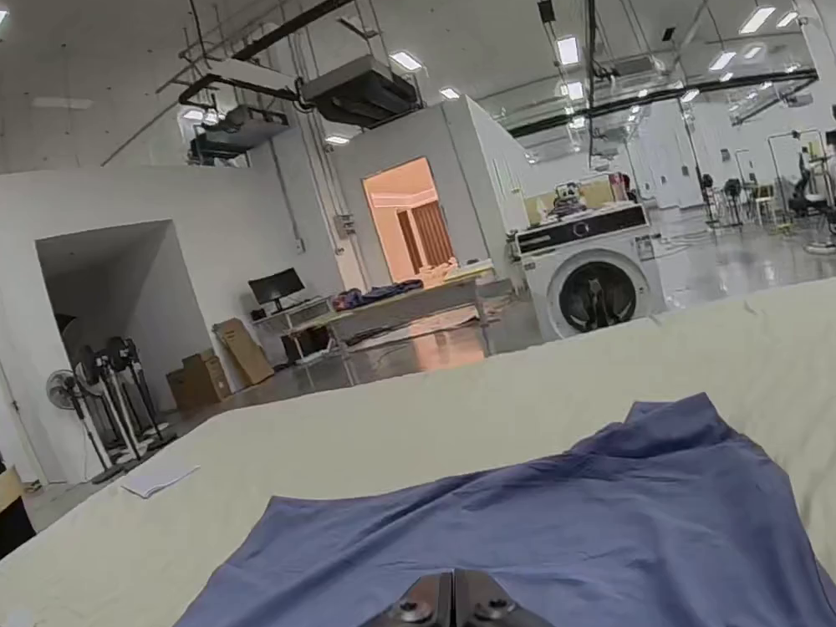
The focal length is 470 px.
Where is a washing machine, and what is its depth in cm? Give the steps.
Pixel: (592, 272)
Endpoints: (528, 287), (654, 254)
Span in pixels = √((654 − 528)² + (287 − 254)²) = 130 px
True span ≈ 59.0 cm
Distance from the camera = focal length × true span ÷ span in pixels = 470 × 59.0 ÷ 130 = 213.3 cm
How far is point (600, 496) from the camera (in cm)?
47.8
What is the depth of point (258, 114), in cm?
556.0
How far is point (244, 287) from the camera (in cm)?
596.9
